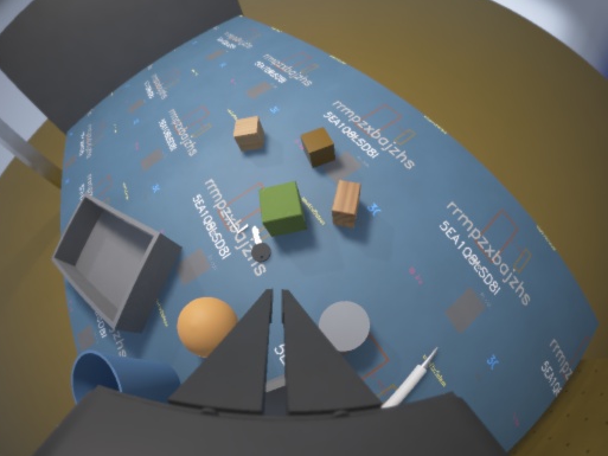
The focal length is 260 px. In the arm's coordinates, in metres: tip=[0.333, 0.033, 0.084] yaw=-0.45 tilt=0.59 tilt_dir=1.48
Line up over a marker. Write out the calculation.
Marker: pixel (410, 381)
Where the gripper would land: (301, 309)
Error right in the picture ≈ 0.115 m
Error up in the picture ≈ -0.088 m
Picture right, in the arm's axes = (cos(yaw), sin(yaw)) = (cos(-0.45), sin(-0.45)) = (0.900, -0.435)
Picture up, in the arm's axes = (-sin(yaw), cos(yaw)) = (0.435, 0.900)
Move = error right × picture right + error up × picture up = 0.115 × (0.900, -0.435) + (-0.088) × (0.435, 0.900) = (0.065, -0.129) m
Goal = tip + move = (0.333, 0.033) + (0.065, -0.129) = (0.398, -0.096) m
Distance to move = √(0.065² + (-0.129)²) = 0.144 m
Lined up before the move (within 0.02 m)? 0.144 ≥ 0.02, so no
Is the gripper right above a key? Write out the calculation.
Key: pixel (260, 248)
Where the gripper would land: (301, 309)
Error right in the picture ≈ -0.049 m
Error up in the picture ≈ 0.074 m
Picture right, in the arm's axes = (cos(yaw), sin(yaw)) = (cos(-0.45), sin(-0.45)) = (0.900, -0.435)
Picture up, in the arm's axes = (-sin(yaw), cos(yaw)) = (0.435, 0.900)
Move = error right × picture right + error up × picture up = -0.049 × (0.900, -0.435) + 0.074 × (0.435, 0.900) = (-0.012, 0.088) m
Goal = tip + move = (0.333, 0.033) + (-0.012, 0.088) = (0.321, 0.121) m
Distance to move = √((-0.012)² + 0.088²) = 0.089 m
Lined up (within 0.02 m)? 0.089 ≥ 0.02, so no
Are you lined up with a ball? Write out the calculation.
Ball: pixel (205, 325)
Where the gripper would land: (301, 309)
Error right in the picture ≈ -0.081 m
Error up in the picture ≈ -0.023 m
Picture right, in the arm's axes = (cos(yaw), sin(yaw)) = (cos(-0.45), sin(-0.45)) = (0.900, -0.435)
Picture up, in the arm's axes = (-sin(yaw), cos(yaw)) = (0.435, 0.900)
Move = error right × picture right + error up × picture up = -0.081 × (0.900, -0.435) + (-0.023) × (0.435, 0.900) = (-0.083, 0.015) m
Goal = tip + move = (0.333, 0.033) + (-0.083, 0.015) = (0.250, 0.048) m
Distance to move = √((-0.083)² + 0.015²) = 0.084 m
Lined up (within 0.02 m)? 0.084 ≥ 0.02, so no
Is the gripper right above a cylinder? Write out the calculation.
Cylinder: pixel (345, 325)
Where the gripper would land: (301, 309)
Error right in the picture ≈ 0.047 m
Error up in the picture ≈ -0.021 m
Picture right, in the arm's axes = (cos(yaw), sin(yaw)) = (cos(-0.45), sin(-0.45)) = (0.900, -0.435)
Picture up, in the arm's axes = (-sin(yaw), cos(yaw)) = (0.435, 0.900)
Move = error right × picture right + error up × picture up = 0.047 × (0.900, -0.435) + (-0.021) × (0.435, 0.900) = (0.033, -0.039) m
Goal = tip + move = (0.333, 0.033) + (0.033, -0.039) = (0.366, -0.006) m
Distance to move = √(0.033² + (-0.039)²) = 0.051 m
Lined up (within 0.02 m)? 0.051 ≥ 0.02, so no
